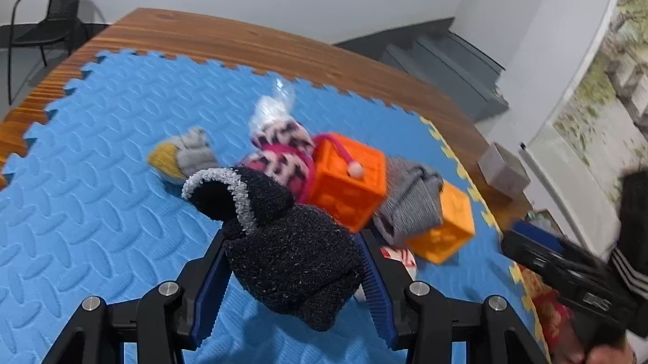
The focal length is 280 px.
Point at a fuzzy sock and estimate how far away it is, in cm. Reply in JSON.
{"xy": [288, 254], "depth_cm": 9.4}
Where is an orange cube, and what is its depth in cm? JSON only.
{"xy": [442, 241], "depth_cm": 20.8}
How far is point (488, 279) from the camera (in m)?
0.23
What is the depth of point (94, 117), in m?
0.22
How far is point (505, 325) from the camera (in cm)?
4.9
